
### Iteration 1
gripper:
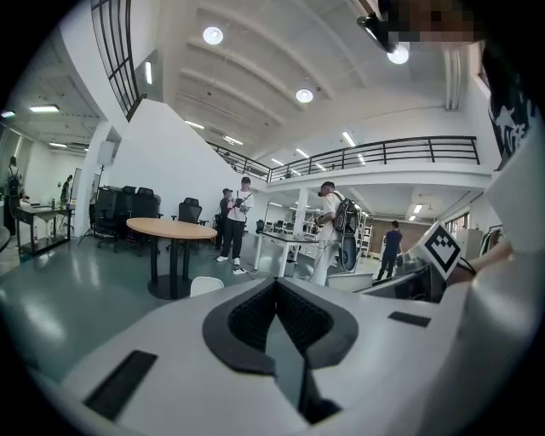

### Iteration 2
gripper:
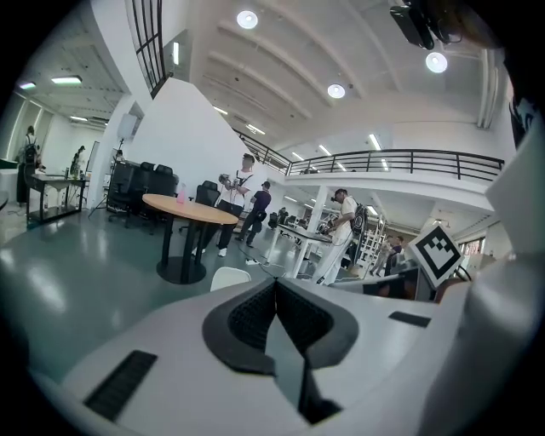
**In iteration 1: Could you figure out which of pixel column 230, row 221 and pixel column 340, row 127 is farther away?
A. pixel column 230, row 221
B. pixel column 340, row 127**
B.

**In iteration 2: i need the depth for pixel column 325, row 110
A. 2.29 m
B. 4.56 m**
B.

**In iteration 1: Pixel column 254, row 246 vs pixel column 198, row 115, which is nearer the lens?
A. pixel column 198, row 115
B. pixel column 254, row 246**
B.

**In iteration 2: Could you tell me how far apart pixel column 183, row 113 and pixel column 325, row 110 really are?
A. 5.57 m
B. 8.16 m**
A.

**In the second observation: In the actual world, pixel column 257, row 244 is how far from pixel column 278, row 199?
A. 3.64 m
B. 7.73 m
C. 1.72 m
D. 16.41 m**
A.

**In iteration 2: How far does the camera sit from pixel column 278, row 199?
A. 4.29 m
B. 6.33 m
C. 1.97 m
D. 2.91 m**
B.

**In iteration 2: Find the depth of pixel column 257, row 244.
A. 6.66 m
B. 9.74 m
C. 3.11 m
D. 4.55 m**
C.

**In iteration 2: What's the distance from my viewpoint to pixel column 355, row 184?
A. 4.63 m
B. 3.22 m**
B.

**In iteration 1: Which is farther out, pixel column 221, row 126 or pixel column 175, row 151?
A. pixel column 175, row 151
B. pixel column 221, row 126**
B.

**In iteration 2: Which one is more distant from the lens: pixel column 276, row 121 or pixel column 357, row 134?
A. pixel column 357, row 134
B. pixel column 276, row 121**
B.

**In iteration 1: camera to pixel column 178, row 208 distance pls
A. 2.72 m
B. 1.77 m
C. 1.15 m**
A.

